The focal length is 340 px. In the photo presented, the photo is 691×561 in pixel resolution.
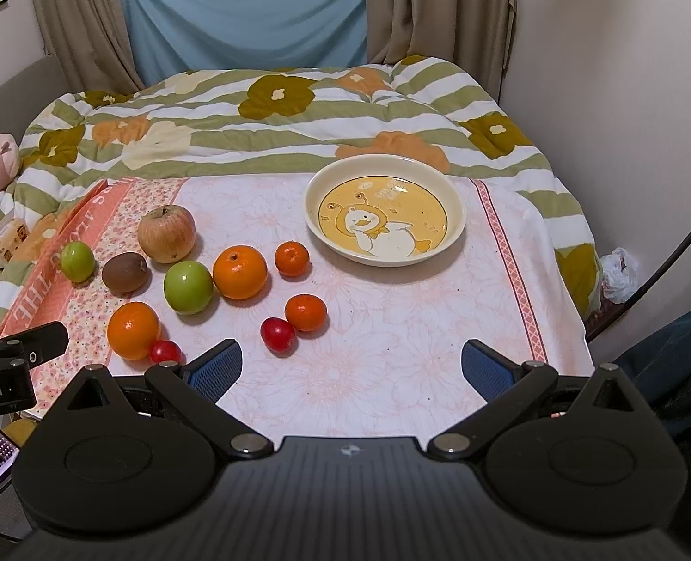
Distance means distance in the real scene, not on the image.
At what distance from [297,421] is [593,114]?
1133 mm

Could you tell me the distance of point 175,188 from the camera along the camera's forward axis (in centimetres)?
47.9

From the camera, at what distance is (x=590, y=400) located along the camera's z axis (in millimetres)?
64

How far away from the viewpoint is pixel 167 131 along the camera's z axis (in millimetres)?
917

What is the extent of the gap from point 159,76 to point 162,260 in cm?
155.9

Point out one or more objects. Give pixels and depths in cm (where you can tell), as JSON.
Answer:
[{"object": "cable", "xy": [668, 264]}, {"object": "wall", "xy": [621, 116], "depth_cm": 64.7}, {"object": "fruit", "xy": [277, 336], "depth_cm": 30.8}]

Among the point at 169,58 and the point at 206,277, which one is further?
the point at 169,58

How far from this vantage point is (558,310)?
1.048ft

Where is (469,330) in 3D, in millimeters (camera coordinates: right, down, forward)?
(126, 52, 336)

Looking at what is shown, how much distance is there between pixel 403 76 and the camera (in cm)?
112.1

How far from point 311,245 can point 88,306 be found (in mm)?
301

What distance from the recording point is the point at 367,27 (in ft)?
3.737

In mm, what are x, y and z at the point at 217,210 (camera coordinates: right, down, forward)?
(-176, -94, 446)

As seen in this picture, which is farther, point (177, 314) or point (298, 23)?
point (298, 23)

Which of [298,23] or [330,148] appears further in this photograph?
[298,23]

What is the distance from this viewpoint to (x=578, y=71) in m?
0.769

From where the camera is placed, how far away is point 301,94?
37.08 inches

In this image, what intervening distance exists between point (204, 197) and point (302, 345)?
0.282 m
